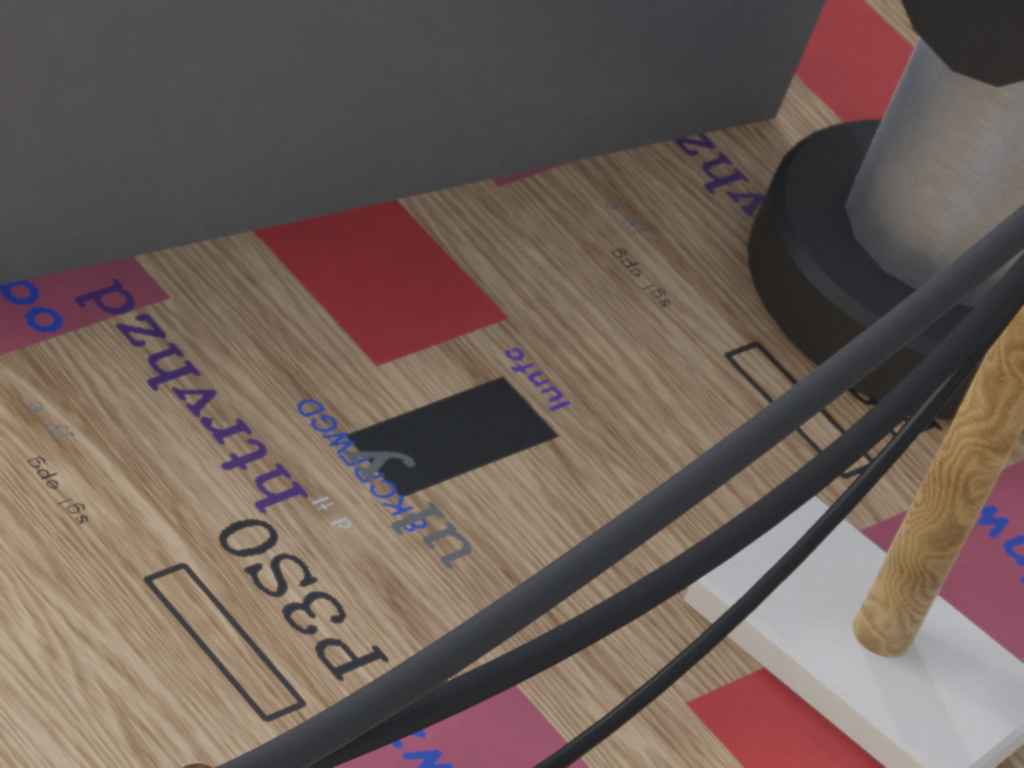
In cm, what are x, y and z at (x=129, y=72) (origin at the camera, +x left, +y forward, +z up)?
(12.6, 145.5, 10.2)

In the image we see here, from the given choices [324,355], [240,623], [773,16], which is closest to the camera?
[240,623]

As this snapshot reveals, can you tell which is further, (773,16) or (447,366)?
(773,16)

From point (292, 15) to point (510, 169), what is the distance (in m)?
0.160

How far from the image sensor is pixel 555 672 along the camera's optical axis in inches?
56.82

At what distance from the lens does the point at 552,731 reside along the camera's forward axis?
1424 millimetres

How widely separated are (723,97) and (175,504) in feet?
1.048

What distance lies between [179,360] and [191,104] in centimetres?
8.7

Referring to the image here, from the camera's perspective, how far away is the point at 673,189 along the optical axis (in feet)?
5.382

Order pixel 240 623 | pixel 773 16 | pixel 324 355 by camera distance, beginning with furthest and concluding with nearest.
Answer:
1. pixel 773 16
2. pixel 324 355
3. pixel 240 623

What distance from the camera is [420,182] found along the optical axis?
159.1 centimetres

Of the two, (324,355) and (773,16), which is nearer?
(324,355)

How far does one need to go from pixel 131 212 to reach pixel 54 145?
0.057 meters

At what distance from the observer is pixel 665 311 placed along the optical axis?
5.214 feet

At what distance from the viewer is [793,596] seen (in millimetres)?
1479

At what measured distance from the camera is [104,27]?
1.432 meters

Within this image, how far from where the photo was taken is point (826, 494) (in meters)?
1.543

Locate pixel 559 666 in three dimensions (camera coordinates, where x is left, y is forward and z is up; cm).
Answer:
(-1.5, 144.6, -9.2)

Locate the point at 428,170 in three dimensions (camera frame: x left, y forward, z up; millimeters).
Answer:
(30, 1589, 77)

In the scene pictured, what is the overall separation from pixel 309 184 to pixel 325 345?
0.065m

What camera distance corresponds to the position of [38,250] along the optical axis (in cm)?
149.7

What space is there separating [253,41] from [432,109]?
0.103 metres
